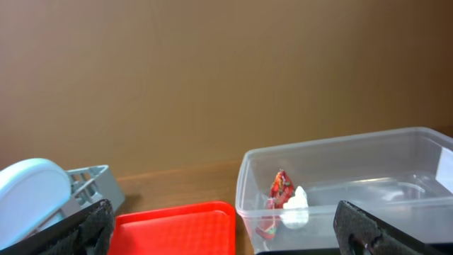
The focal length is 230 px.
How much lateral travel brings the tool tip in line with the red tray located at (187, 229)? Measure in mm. 71 mm left.
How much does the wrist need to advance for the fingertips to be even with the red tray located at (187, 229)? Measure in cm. About 24.2 cm.
